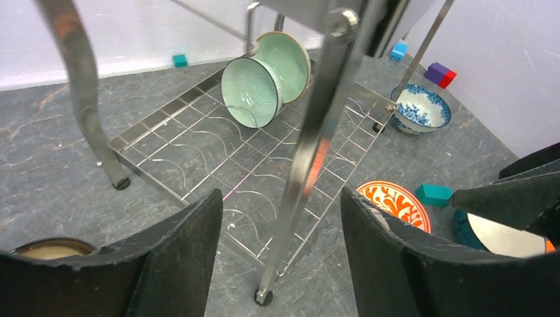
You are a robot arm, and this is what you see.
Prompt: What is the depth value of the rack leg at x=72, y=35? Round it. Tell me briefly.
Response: The camera sees the rack leg at x=72, y=35 at a depth of 0.20 m.

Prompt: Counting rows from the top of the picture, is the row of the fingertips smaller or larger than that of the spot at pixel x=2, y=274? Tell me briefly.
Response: The row number is smaller for the fingertips.

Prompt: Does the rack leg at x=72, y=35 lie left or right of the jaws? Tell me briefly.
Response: The rack leg at x=72, y=35 is positioned to the gripper's left.

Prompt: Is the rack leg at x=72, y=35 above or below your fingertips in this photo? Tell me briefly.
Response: In the photo, the rack leg at x=72, y=35 is above the fingertips.

